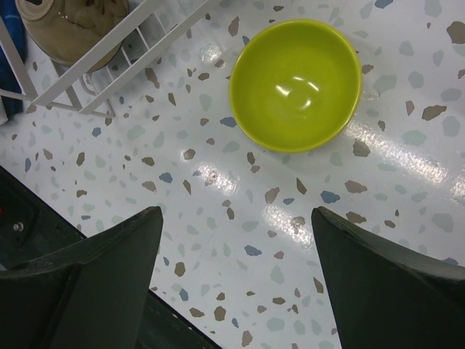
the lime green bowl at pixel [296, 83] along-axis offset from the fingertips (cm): 16
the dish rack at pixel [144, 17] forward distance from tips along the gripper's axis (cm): 17
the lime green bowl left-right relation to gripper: right
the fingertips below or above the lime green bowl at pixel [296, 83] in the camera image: below
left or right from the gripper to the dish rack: left
